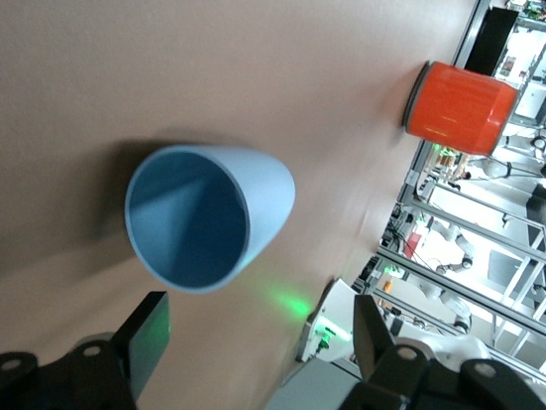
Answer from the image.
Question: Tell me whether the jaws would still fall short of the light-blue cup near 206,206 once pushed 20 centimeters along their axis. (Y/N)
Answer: N

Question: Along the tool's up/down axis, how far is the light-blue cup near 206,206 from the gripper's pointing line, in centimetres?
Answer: You need 3.0 centimeters up.

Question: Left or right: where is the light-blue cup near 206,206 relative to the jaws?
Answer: Left, as far as I can tell.

